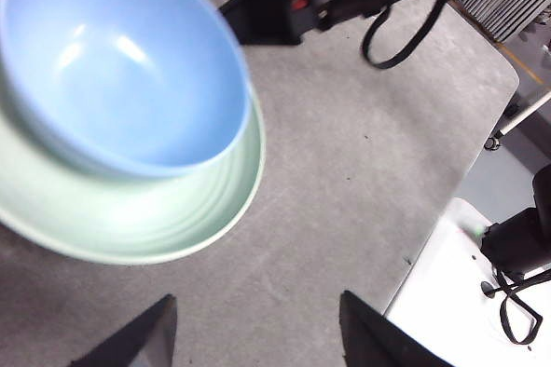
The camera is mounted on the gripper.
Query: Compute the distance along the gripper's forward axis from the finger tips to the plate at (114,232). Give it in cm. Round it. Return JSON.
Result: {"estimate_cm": 15}
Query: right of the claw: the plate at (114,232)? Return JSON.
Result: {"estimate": false}
